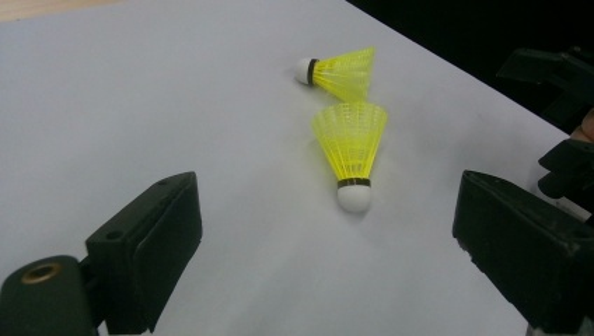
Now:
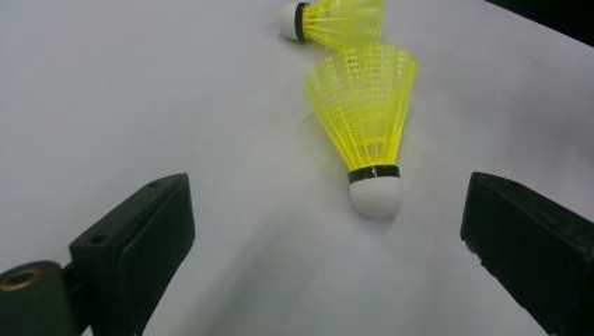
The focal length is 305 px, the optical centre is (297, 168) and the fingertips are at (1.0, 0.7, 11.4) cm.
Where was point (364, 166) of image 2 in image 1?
[348, 177]
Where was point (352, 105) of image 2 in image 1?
[343, 138]
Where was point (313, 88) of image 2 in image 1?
[318, 124]
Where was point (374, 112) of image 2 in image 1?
[357, 144]
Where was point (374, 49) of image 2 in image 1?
[360, 105]
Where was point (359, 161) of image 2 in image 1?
[345, 174]
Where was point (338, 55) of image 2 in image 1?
[336, 105]
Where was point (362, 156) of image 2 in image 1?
[347, 171]
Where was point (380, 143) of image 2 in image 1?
[359, 164]
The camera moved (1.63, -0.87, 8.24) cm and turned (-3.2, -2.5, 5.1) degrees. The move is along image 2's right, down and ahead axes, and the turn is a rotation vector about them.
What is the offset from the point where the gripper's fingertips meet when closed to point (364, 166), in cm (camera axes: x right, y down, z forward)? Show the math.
Same point in image 1: (348, 177)
Lens distortion: small, but the point shifts too little to triangulate reliably
Estimated depth ≈ 15.3 cm
Right of the camera = (x - centre x) * depth / focal length = (364 - 297) * 15.3 / 305 = 3.4 cm
Down from the camera = (y - centre y) * depth / focal length = (166 - 168) * 15.3 / 305 = -0.1 cm
Offset = (right, down, depth) - fingertips = (3.4, -0.1, 15.3) - (1.0, 0.7, 11.4) = (2.4, -0.8, 3.9) cm
Between the fingers? no
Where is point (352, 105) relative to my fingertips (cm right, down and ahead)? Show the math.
Same point in image 1: (343, 138)
Lens distortion: small
Without the rotation = (343, 138) rotated by (3.2, 2.5, -5.1) degrees = (353, 116)
Parallax in y = 116 - 105 = 11 px
Pixels from centre = 116 - 168 = -52 px
Depth = (focal length * move down - pixels from centre * move ahead) / parallax = (305 * (-0.87) - (-52) * 8.24) / 11 = (-265.35 - (-428.48)) / 11 = 163.13 / 11 = 14.8 cm
Right of the camera = (x - centre x) * depth / focal length = (352 - 297) * 14.8 / 305 = 2.7 cm
Down from the camera = (y - centre y) * depth / focal length = (105 - 168) * 14.8 / 305 = -3.1 cm
Offset = (right, down, depth) - fingertips = (2.7, -3.1, 14.8) - (1.0, 0.7, 11.4) = (1.7, -3.8, 3.4) cm
Between the fingers? no
